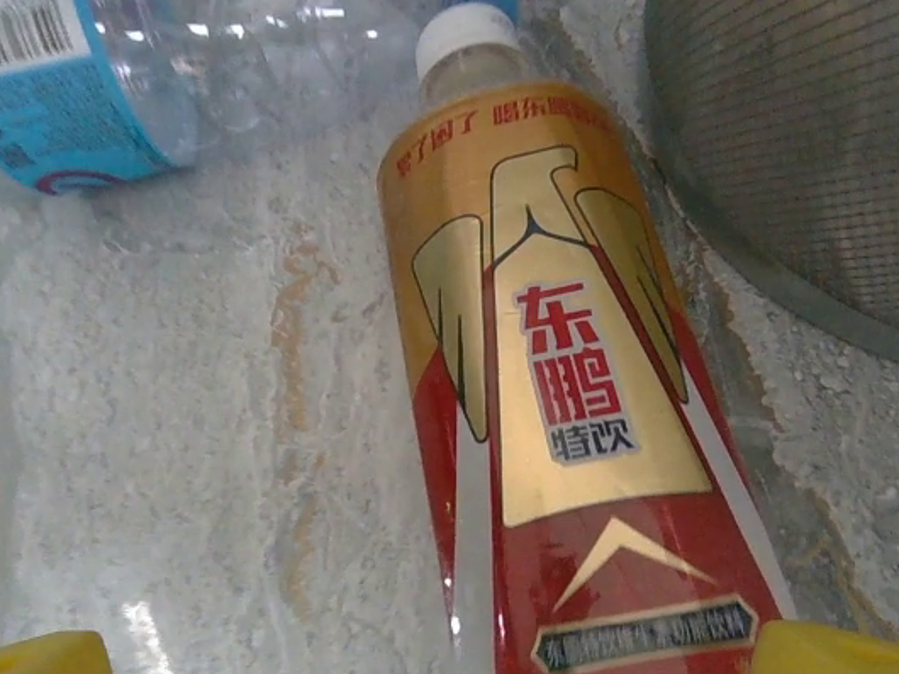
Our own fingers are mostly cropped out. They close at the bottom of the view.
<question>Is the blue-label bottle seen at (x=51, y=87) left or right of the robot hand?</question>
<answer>I'd say left.</answer>
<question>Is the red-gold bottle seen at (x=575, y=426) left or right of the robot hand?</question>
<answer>I'd say right.</answer>
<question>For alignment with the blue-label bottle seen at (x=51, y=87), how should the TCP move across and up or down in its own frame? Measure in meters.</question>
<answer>Move 0.102 meters to the left and 0.075 meters up.</answer>
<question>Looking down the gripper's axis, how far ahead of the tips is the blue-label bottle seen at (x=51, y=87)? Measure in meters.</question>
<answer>Close to 0.129 meters.</answer>
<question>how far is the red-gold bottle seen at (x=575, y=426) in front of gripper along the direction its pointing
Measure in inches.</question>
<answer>1.6 inches or so.</answer>
